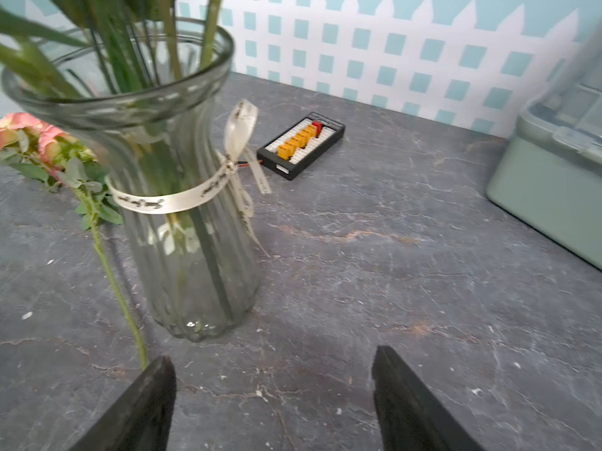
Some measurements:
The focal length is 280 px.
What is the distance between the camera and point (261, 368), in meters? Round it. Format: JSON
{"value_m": 0.24}
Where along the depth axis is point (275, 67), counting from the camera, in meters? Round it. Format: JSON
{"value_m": 0.62}
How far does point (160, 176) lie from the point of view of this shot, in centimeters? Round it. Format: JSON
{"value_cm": 14}
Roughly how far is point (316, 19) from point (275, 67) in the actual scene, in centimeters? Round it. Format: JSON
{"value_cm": 13}
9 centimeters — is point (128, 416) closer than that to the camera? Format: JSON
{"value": true}
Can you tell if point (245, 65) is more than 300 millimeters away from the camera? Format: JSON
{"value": true}
